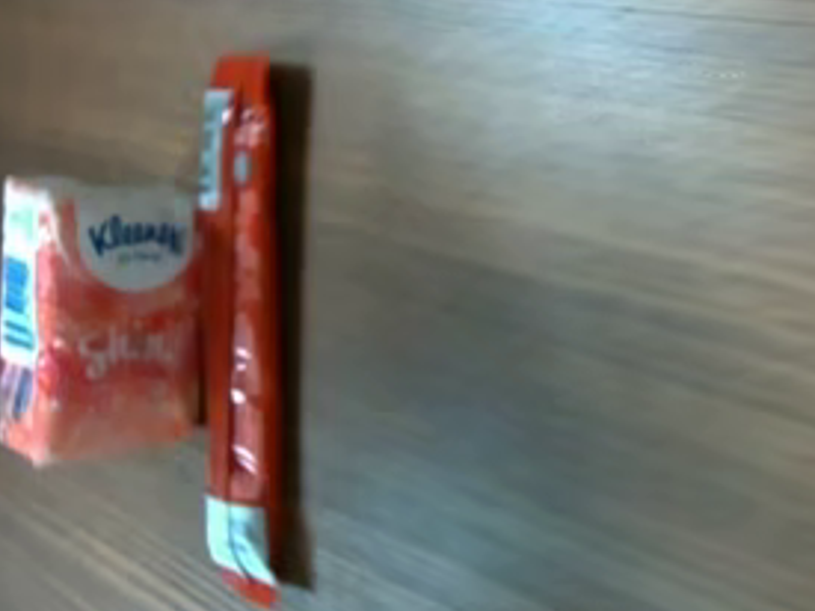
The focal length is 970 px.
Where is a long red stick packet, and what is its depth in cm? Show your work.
Position in the image: (247, 508)
Edge pixels: (237, 57), (247, 597)
Size in pixels = √((247 − 237)² + (597 − 57)²) = 540 px
Real size ≈ 15.4 cm
Distance = focal length × real size / size in pixels = 970 × 15.4 / 540 = 27.7 cm
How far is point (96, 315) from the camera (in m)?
0.252
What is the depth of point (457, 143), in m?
0.230
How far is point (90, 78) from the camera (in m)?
0.305
